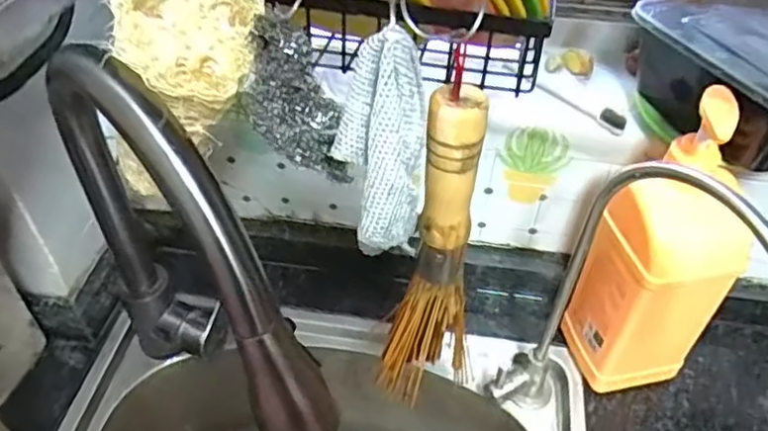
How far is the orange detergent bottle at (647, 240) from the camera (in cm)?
52.2
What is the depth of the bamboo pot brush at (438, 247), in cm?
38.6
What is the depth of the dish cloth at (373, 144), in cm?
30.6
